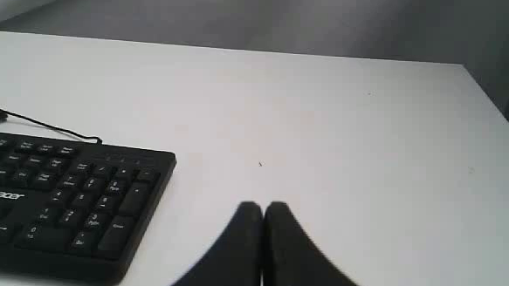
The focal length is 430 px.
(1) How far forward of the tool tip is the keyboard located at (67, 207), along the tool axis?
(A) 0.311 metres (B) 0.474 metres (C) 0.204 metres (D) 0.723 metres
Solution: (C)
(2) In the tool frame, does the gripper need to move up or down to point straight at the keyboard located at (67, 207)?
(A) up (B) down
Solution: (B)
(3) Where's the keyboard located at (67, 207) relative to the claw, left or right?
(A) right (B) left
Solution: (B)
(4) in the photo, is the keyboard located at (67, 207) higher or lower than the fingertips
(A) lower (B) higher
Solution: (B)
